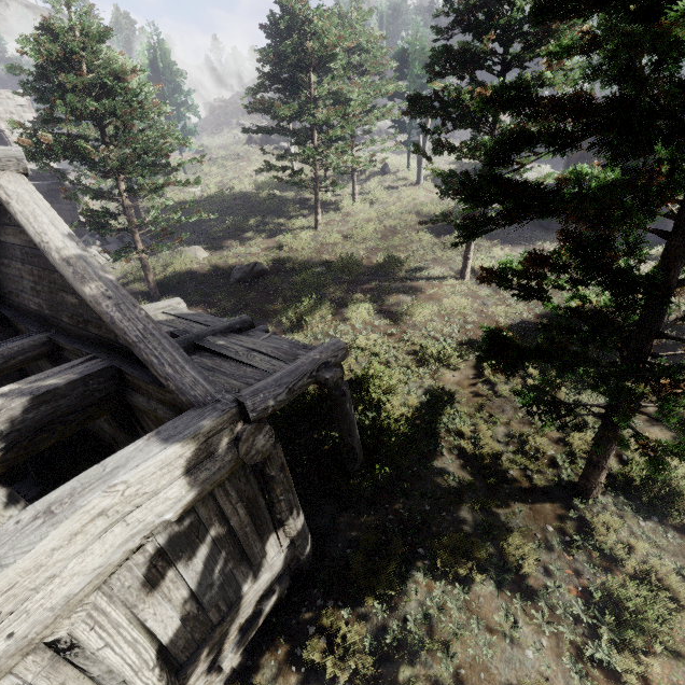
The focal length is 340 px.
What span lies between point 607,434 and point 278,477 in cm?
595

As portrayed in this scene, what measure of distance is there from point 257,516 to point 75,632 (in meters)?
2.23

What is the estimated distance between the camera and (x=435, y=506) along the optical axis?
697 centimetres

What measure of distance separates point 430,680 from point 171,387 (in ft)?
17.6

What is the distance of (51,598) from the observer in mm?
2714

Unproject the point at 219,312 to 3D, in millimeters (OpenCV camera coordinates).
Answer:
(-4984, -1204, 13905)

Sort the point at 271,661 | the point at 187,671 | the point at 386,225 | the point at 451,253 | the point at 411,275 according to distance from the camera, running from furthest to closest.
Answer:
1. the point at 386,225
2. the point at 451,253
3. the point at 411,275
4. the point at 271,661
5. the point at 187,671

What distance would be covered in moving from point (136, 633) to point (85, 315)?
4185mm

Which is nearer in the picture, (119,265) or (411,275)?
(411,275)

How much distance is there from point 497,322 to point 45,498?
1277cm

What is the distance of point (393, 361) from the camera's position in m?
10.7

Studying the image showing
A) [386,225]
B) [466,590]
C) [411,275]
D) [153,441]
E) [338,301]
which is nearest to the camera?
[153,441]

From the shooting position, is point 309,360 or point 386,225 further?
point 386,225

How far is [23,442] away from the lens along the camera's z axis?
436 cm

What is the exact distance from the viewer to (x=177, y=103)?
3353 centimetres

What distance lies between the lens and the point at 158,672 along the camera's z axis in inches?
147

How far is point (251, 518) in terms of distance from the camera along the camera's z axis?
4.74m

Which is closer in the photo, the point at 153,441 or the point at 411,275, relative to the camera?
the point at 153,441

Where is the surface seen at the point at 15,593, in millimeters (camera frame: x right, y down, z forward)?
(-2435, 1871, 2559)

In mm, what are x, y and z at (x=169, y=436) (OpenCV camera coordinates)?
(-1797, 978, 3577)

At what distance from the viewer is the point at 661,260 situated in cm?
501

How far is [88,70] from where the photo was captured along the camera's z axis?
438 inches

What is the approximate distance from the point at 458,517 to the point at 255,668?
4196 mm
